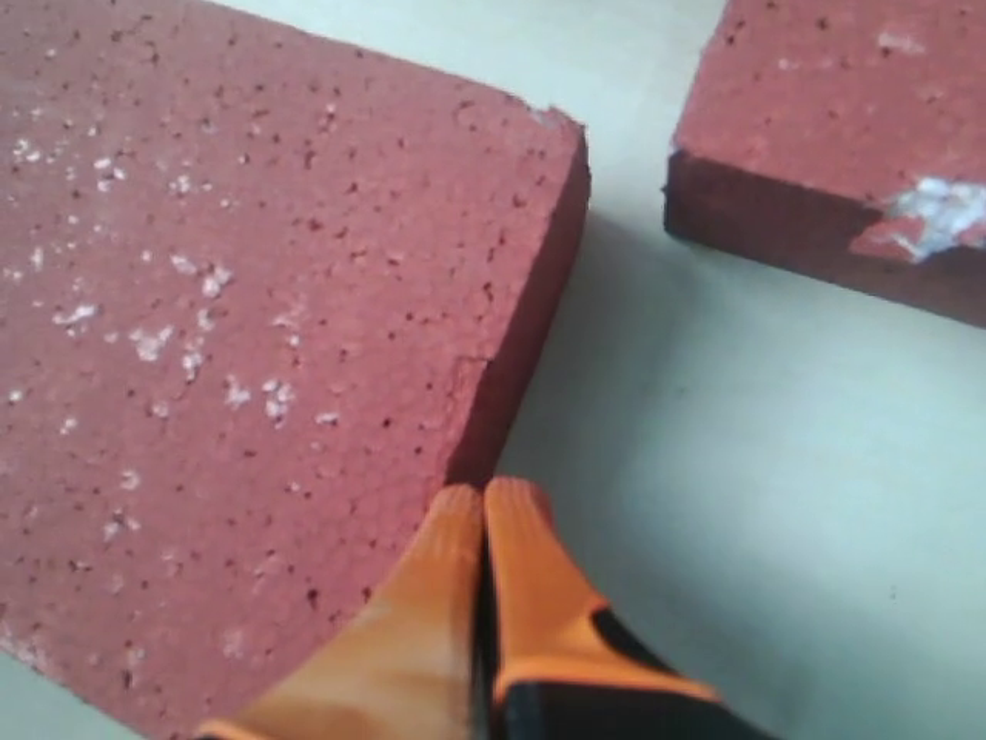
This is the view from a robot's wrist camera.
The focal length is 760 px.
Would the brick at 288,247 remain out ahead of the end effector after it moves 0.4 inches forward? Return JSON.
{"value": true}
Checking alignment with the brick at 288,247: does the arm go left or right? Return JSON.
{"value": "left"}
